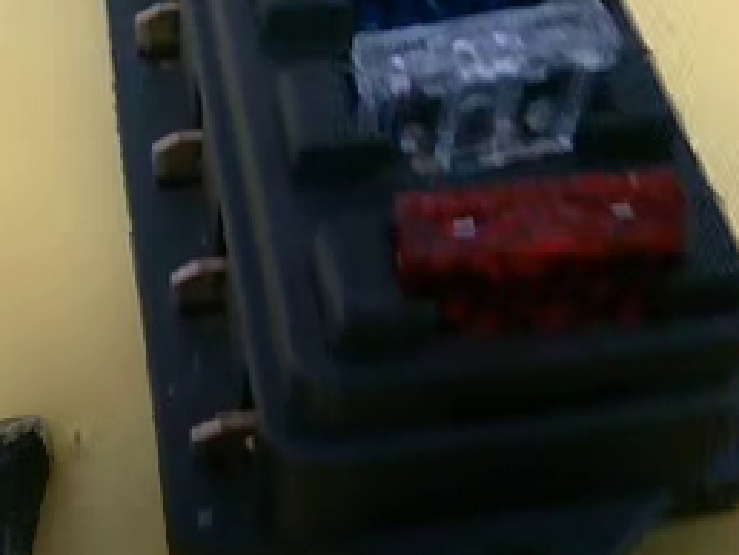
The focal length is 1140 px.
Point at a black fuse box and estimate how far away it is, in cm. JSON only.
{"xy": [448, 433], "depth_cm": 8.5}
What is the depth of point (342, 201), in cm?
8.9
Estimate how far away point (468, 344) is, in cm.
8.3
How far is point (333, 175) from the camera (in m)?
0.089
